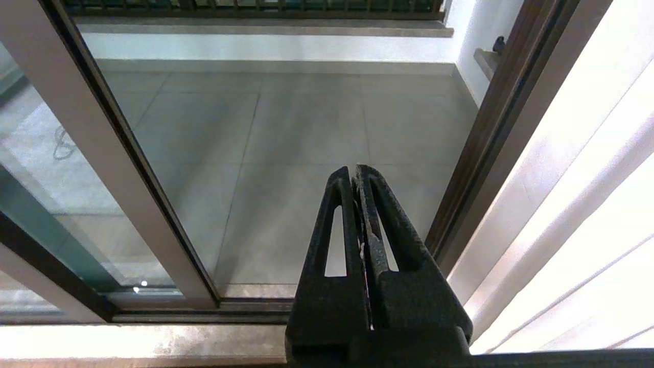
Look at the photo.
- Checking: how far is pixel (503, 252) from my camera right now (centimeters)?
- Looks like 55.1 cm.
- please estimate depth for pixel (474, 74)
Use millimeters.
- About 1753 mm from the camera.
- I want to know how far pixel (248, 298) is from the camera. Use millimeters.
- I'd estimate 1050 mm.
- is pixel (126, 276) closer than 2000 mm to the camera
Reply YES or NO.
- YES
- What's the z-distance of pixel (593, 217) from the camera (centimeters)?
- About 38.5 cm from the camera.
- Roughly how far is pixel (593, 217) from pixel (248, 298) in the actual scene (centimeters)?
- Somewhere around 93.6 cm.
